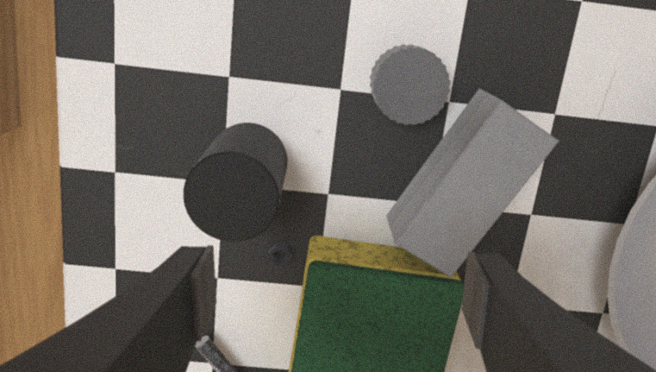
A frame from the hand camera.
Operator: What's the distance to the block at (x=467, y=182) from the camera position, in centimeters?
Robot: 22.0 cm.
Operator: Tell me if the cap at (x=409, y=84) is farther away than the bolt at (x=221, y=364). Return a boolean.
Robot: False
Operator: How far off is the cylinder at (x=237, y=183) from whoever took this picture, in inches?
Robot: 7.8 in.
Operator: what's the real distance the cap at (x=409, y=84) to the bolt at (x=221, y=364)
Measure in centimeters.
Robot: 16.1 cm.
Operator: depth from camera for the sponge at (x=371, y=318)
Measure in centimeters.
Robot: 23.8 cm.
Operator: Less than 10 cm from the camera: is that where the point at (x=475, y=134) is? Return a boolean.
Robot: False
